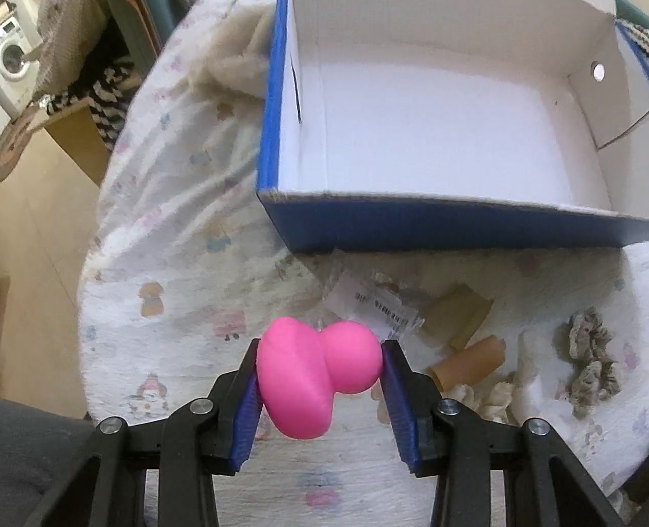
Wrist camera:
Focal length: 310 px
How far off is pixel (238, 274) from whoever took this picture?
A: 33.2 centimeters B: 20.7 centimeters
B: 20.7 centimeters
In this image, is pixel (56, 224) over 200 centimeters away from the camera?
A: Yes B: No
B: No
the depth at pixel (280, 493)?
A: 14.4 centimeters B: 7.1 centimeters
A: 14.4 centimeters
What's the distance from my viewpoint to pixel (95, 84)?
A: 22.9 centimeters B: 82.1 centimeters C: 43.3 centimeters
C: 43.3 centimeters
dist pixel (238, 274) to pixel (56, 224)?
A: 166.8 centimeters B: 240.8 centimeters C: 115.6 centimeters D: 80.1 centimeters
C: 115.6 centimeters
nearer the camera? pixel (108, 48) or pixel (551, 187)
A: pixel (108, 48) B: pixel (551, 187)
B: pixel (551, 187)
How far is pixel (320, 109) from where the picture was taken?
A: 80.3 centimeters B: 44.0 centimeters C: 24.1 centimeters
C: 24.1 centimeters
